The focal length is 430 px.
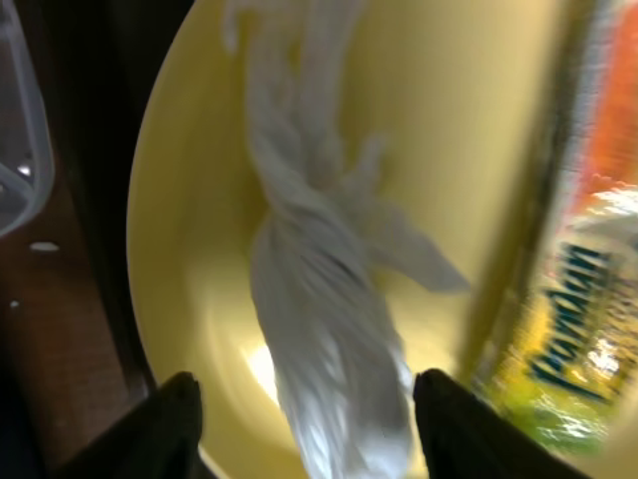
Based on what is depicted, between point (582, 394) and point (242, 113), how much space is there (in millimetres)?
119

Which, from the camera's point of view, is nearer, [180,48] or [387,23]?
[180,48]

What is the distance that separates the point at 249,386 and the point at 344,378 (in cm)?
3.4

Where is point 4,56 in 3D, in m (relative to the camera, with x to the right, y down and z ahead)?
(-0.065, -0.038, 0.086)

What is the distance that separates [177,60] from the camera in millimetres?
80

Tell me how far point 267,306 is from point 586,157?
90mm

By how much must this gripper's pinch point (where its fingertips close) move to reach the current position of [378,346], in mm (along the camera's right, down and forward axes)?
(17, -11, -3)

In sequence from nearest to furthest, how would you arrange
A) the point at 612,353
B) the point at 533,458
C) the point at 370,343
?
the point at 533,458, the point at 370,343, the point at 612,353

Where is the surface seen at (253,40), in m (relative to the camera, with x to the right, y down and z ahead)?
(-0.014, -0.041, 0.089)

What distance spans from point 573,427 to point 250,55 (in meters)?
0.13

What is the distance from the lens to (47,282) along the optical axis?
0.10m

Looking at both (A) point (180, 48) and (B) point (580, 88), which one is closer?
(A) point (180, 48)

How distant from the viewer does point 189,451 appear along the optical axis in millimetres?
90

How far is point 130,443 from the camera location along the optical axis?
64 millimetres

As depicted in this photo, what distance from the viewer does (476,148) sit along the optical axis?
112mm

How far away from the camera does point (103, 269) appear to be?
4.19 inches

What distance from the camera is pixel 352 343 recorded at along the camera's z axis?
9.2 cm

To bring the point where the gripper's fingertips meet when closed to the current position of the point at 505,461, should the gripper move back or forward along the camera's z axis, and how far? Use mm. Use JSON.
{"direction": "back", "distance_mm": 35}

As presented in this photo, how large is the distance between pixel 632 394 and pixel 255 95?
0.14 metres

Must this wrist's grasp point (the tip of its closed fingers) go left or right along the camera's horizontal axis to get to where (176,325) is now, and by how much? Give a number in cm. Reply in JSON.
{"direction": "left", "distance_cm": 2.9}

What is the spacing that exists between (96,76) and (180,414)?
0.250 feet

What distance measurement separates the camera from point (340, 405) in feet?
0.30

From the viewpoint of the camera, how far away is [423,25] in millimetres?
102

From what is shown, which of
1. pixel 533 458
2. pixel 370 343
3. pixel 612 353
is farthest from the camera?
pixel 612 353

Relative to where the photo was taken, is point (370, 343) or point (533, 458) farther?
point (370, 343)

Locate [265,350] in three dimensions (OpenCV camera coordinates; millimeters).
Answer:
(-14, 29, 114)

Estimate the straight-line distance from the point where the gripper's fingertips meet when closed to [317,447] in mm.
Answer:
13
